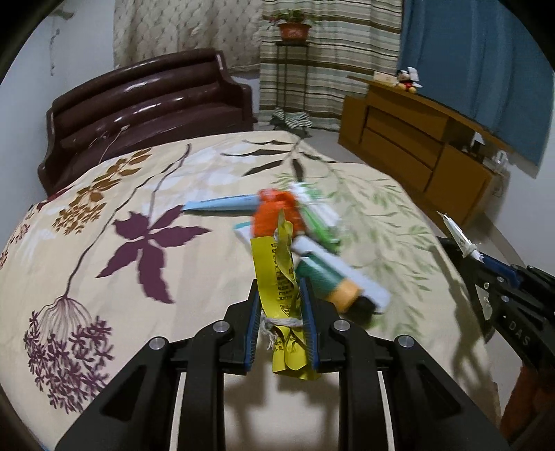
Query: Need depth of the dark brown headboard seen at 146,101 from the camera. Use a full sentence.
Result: Along the camera's viewing axis, the dark brown headboard seen at 146,101 is 1398mm out.
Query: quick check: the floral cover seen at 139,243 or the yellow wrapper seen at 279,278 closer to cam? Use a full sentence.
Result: Between the floral cover seen at 139,243 and the yellow wrapper seen at 279,278, the one that comes first in depth is the yellow wrapper.
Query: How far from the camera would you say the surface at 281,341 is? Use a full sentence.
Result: Looking through the camera, the surface at 281,341 is about 97mm away.
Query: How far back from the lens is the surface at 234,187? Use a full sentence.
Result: Seen from the camera, the surface at 234,187 lies at a depth of 255mm.
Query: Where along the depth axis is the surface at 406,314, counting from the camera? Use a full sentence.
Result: The distance from the camera to the surface at 406,314 is 145mm.
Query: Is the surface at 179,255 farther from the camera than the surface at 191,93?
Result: no
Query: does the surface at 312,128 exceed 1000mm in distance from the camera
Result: yes
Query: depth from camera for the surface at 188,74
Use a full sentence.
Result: As far as I can tell, the surface at 188,74 is 1492mm from the camera.
